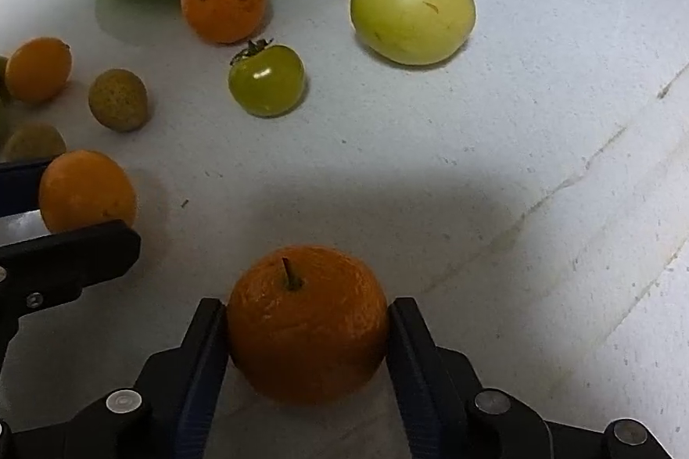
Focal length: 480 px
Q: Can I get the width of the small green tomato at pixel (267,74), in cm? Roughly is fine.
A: 3 cm
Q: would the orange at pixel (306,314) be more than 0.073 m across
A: no
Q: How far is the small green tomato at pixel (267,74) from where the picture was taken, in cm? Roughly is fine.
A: 18 cm
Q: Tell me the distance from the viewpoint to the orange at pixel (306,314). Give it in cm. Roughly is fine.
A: 10 cm
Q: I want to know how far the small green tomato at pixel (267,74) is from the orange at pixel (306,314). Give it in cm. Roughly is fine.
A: 10 cm
